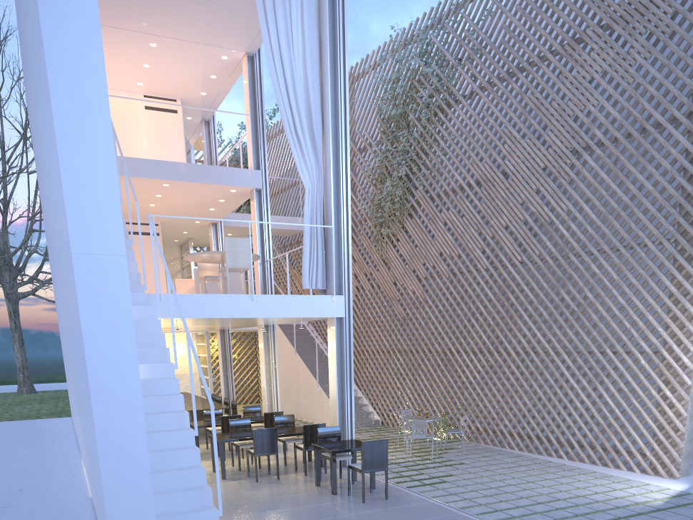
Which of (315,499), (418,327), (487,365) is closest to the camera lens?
(315,499)

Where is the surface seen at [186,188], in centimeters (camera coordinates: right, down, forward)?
(-161, -65, 661)

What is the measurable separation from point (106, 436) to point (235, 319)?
2447 millimetres

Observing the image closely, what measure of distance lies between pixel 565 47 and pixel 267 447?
386 cm

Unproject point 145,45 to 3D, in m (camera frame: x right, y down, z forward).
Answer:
(-1.86, -1.83, 6.59)

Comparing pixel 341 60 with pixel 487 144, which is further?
pixel 487 144

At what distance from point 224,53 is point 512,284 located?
356 cm

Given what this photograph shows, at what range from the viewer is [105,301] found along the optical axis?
7.69 feet

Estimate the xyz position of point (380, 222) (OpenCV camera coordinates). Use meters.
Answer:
(0.39, -0.39, 7.44)

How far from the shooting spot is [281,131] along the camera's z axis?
32.5ft

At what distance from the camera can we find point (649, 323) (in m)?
4.56

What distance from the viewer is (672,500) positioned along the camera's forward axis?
3507 mm

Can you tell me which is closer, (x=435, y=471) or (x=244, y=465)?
(x=435, y=471)

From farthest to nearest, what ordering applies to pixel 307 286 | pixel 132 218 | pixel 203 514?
pixel 132 218 > pixel 307 286 > pixel 203 514

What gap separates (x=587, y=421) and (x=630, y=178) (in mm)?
2443

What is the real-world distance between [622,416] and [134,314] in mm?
3704

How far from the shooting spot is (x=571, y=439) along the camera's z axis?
4871 millimetres

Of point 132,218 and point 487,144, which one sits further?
point 132,218

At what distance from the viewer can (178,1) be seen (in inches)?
233

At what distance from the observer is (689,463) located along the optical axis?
4.20 metres

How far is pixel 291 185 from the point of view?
9588 millimetres

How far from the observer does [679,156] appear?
456cm

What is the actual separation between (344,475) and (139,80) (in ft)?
16.2
